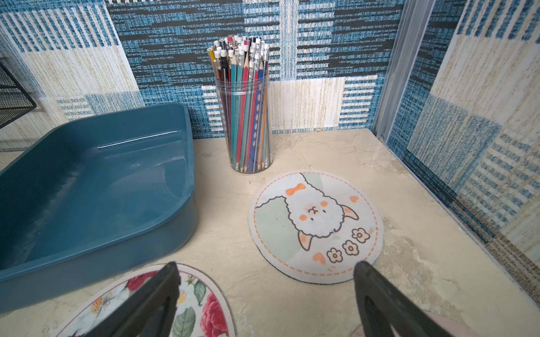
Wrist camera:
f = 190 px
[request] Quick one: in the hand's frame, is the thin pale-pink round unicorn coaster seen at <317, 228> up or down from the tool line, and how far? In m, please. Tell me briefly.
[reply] You'd move 0.091 m down.
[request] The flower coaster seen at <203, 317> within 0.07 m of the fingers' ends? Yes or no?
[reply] No.
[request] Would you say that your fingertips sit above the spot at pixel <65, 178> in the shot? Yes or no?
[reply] No.
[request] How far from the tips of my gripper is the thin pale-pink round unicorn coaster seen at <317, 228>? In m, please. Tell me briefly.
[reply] My estimate: 0.171 m.
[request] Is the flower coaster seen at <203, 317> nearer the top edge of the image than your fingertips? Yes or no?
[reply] No.
